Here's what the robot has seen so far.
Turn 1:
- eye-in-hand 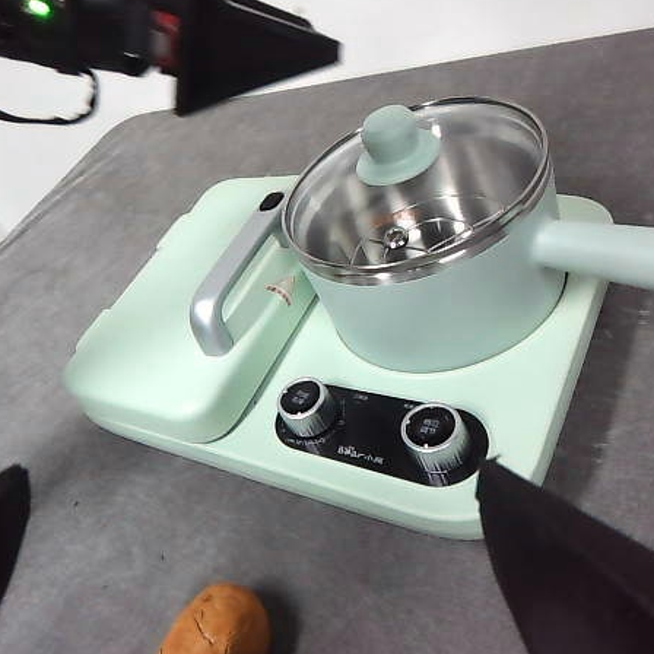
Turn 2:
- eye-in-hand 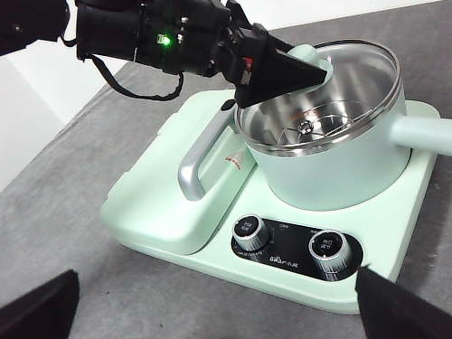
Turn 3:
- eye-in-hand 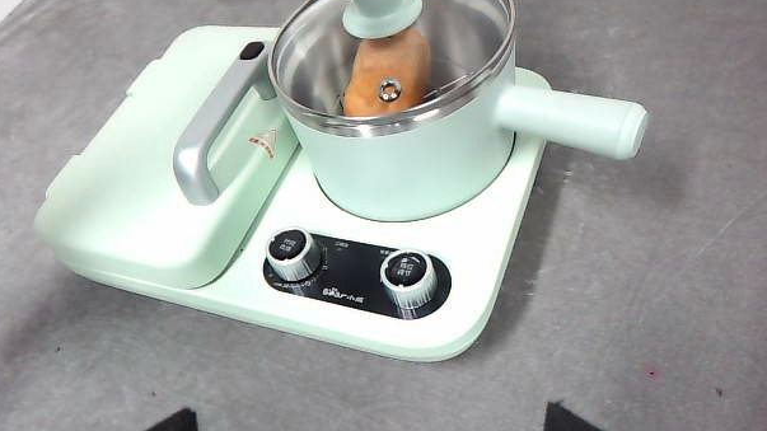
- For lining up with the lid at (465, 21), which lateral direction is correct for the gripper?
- Right
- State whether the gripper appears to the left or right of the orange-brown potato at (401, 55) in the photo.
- Left
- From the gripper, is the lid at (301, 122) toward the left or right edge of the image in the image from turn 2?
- Right
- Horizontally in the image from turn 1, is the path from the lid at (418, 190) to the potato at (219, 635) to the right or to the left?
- Left
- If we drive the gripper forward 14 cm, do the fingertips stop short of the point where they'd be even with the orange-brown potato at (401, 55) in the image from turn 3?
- Yep
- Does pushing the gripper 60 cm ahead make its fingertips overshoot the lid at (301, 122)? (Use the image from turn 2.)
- Yep
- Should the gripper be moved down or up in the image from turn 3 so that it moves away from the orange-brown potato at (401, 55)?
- Down
